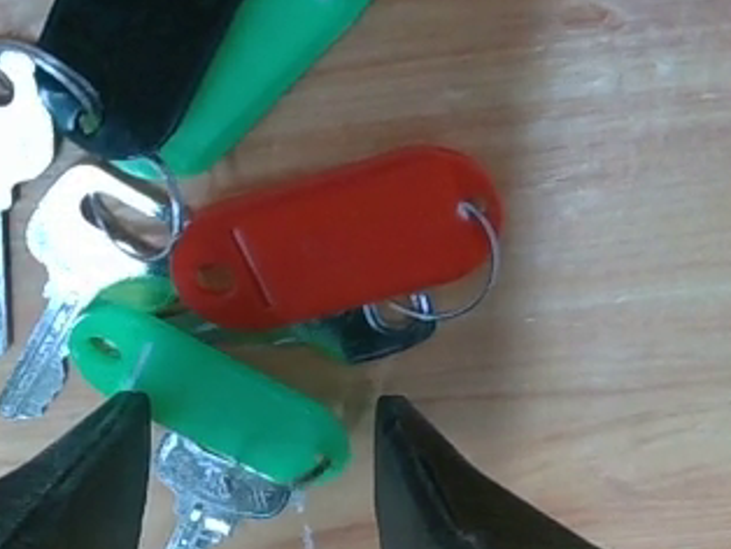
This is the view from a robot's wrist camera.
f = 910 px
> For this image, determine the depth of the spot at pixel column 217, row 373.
138 mm
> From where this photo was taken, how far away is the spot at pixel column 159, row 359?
137 mm
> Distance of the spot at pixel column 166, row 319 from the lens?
140 mm
